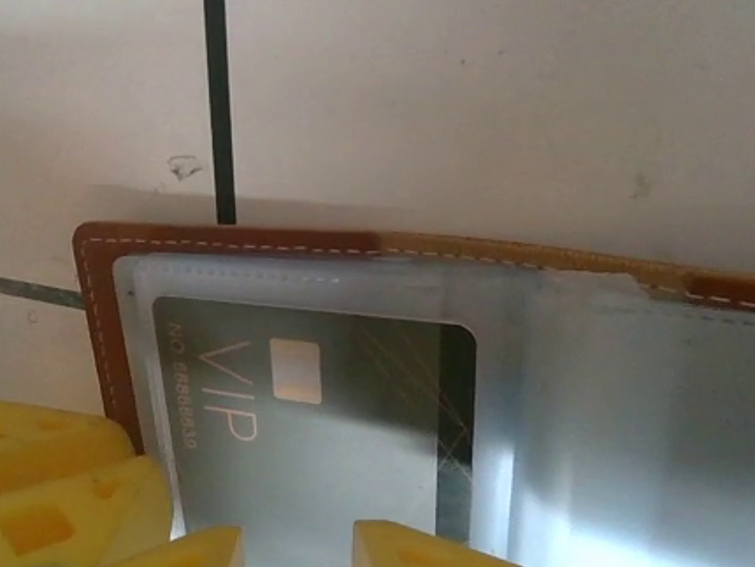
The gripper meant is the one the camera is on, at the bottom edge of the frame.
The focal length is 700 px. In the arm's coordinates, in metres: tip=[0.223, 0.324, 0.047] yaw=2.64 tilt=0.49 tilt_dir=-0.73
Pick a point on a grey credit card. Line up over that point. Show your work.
Grey credit card: pixel (320, 420)
Going straight down, the gripper lands at: (359, 475)
Gap right in the picture: about -0.006 m
Gap up in the picture: about 0.009 m
Picture right, in the arm's axes = (cos(yaw), sin(yaw)) = (cos(2.64), sin(2.64)) = (-0.877, 0.481)
Picture up, in the arm's axes = (-sin(yaw), cos(yaw)) = (-0.481, -0.877)
Move = gap right * picture right + gap up * picture up = -0.006 * (-0.877, 0.481) + 0.009 * (-0.481, -0.877) = (0.001, -0.011) m
Goal = tip + move = (0.223, 0.324) + (0.001, -0.011) = (0.224, 0.313) m
Distance to move = sqrt(0.001^2 + (-0.011)^2) = 0.011 m
Lined up to begin with (within 0.02 m)? 0.011 < 0.02, so yes
